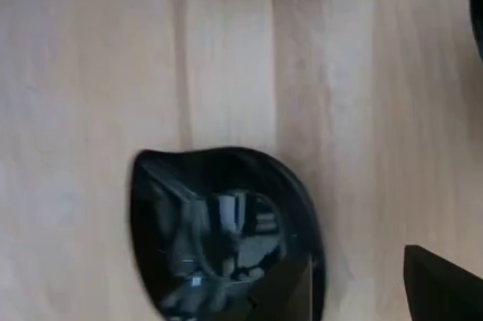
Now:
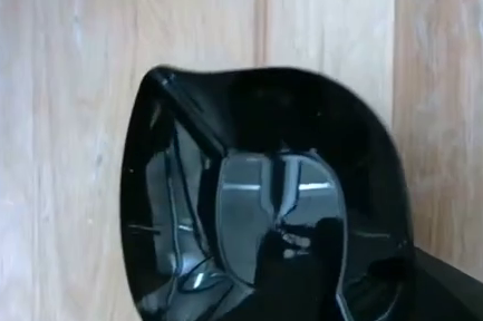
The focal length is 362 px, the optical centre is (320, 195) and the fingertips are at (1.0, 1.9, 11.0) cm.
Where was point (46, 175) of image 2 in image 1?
[19, 207]
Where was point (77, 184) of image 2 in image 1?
[48, 213]
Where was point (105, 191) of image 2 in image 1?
[73, 218]
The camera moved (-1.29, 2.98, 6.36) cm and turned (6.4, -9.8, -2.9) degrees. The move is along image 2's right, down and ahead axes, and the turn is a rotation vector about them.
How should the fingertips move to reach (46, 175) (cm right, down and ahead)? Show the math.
In image 1: (19, 207)
Lens distortion: small
Corrected for the turn = (19, 207) rotated by (-6.4, 9.8, 2.9) degrees = (109, 232)
Disparity in x = 109 - 46 = 63 px
Pixels from centre = 109 - 320 = -211 px
Depth = (focal length · move right - pixels from centre · move ahead) / disparity = (362 · (-1.29) - (-211) · 6.36) / 63 = (-466.98 - (-1341.96)) / 63 = 874.98 / 63 = 13.9 cm
Right of the camera ≈ -10.7 cm
Down from the camera ≈ -0.8 cm
From the fingertips = (right, down, depth) - fingertips = (-10.7, -0.8, 13.9) - (1.0, 1.9, 11.0) = (-11.7, -2.7, 2.9) cm
Is that point where the fingertips would close? no
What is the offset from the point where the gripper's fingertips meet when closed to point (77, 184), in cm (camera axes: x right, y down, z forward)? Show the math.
In image 1: (48, 213)
Lens distortion: small
Corrected for the turn = (48, 213) rotated by (-6.4, 9.8, 2.9) degrees = (131, 239)
Disparity in y = 239 - 184 = 55 px
Pixels from centre = 239 - 195 = 44 px
Depth = (focal length · move down - pixels from centre · move ahead) / disparity = (362 · 2.98 - 44 · 6.36) / 55 = (1078.76 - 279.84) / 55 = 798.92 / 55 = 14.5 cm
Right of the camera = (x - centre x) · depth / focal length = (77 - 320) · 14.5 / 362 = -9.7 cm
Down from the camera = (y - centre y) · depth / focal length = (184 - 195) · 14.5 / 362 = -0.4 cm
From the fingertips = (right, down, depth) - fingertips = (-9.7, -0.4, 14.5) - (1.0, 1.9, 11.0) = (-10.7, -2.3, 3.5) cm
Is that point where the fingertips would close? no
